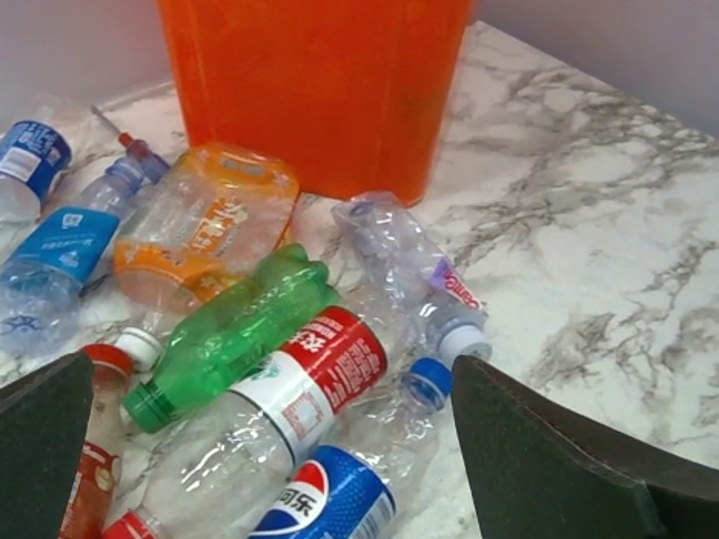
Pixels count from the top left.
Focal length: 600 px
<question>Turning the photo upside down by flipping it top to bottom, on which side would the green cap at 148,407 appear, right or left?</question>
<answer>left</answer>
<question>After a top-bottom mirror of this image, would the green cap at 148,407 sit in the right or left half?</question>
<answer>left</answer>
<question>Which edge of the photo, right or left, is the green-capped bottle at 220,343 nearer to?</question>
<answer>left</answer>
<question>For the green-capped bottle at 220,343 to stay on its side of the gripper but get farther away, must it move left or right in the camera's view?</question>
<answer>left</answer>
